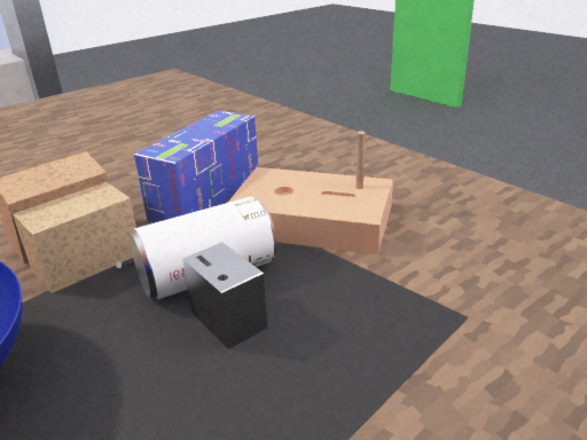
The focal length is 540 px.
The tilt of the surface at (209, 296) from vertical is 0 deg.
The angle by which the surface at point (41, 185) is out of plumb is 76 deg.
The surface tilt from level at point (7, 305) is 53 deg.
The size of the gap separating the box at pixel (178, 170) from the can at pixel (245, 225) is 5.6 cm.
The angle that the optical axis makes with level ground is 30 deg.
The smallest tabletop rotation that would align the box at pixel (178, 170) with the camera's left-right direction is 61 deg.
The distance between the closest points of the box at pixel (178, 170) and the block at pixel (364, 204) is 2.3 cm.
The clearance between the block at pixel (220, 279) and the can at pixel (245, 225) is 0.5 cm.
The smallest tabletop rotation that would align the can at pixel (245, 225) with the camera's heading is 62 deg.
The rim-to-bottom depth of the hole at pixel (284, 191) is 0.7 cm.
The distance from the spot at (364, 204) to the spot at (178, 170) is 19.5 cm.
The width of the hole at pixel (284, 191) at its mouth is 2.2 cm.
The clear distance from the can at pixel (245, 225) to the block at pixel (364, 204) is 0.8 cm.
